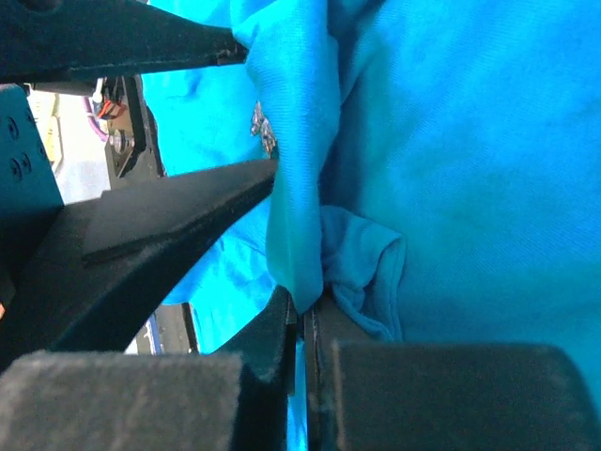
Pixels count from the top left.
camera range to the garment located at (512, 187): 9 centimetres
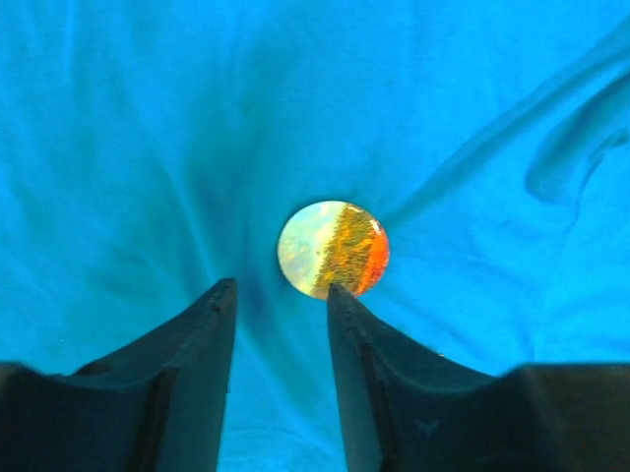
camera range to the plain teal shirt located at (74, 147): 15 centimetres
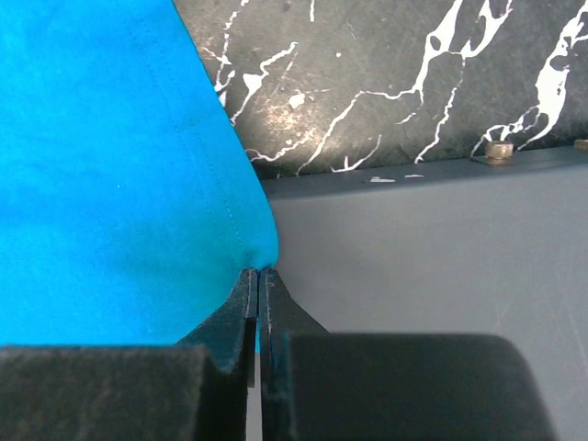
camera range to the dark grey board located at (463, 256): 17 centimetres
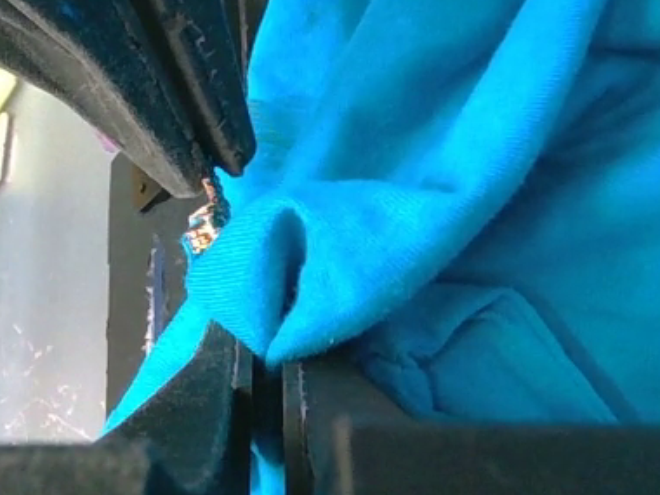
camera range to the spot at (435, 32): 14 centimetres
